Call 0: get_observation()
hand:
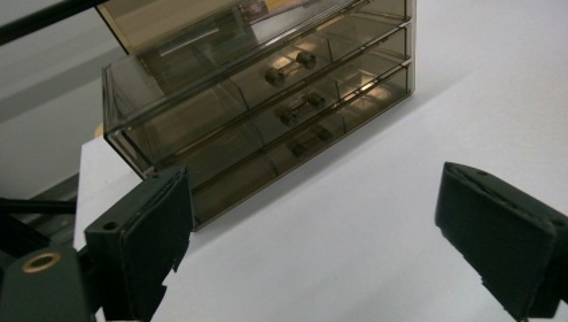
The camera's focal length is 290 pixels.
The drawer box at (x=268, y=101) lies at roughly 202mm from the camera.
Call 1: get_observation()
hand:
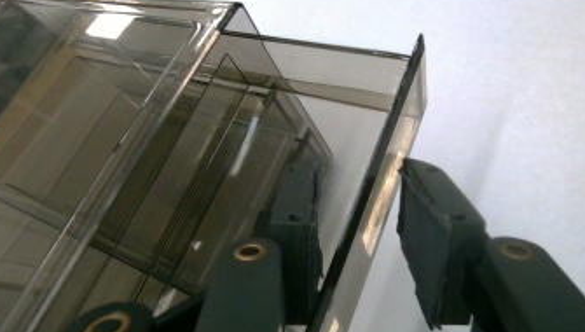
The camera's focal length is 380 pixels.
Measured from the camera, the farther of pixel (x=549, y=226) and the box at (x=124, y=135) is pixel (x=549, y=226).
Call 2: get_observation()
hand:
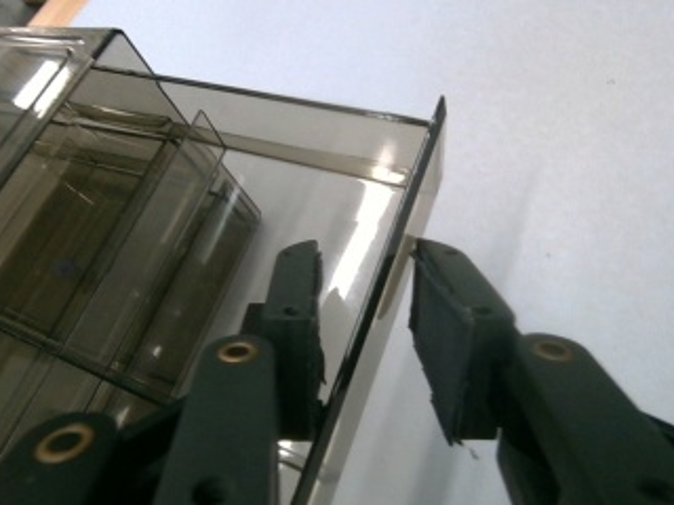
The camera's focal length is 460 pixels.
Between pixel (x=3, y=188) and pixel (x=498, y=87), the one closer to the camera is pixel (x=3, y=188).
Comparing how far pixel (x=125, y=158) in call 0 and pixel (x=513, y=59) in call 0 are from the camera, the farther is pixel (x=513, y=59) in call 0.
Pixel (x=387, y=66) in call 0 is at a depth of 241mm.
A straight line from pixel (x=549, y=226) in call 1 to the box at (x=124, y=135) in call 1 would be 163mm long.
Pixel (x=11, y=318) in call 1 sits 76mm from the camera.
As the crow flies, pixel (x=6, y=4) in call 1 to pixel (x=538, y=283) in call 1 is 217mm.
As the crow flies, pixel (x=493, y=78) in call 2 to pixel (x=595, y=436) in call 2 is 196mm.
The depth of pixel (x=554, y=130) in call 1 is 166mm.
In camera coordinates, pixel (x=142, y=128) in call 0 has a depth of 170mm.
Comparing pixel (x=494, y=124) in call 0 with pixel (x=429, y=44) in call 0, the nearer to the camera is pixel (x=494, y=124) in call 0.
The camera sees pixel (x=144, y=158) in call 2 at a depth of 139mm.
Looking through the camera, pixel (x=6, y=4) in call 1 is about 172mm away.
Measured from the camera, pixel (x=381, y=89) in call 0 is 250mm away.
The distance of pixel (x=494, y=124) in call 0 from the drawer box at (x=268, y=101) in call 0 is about 177mm.
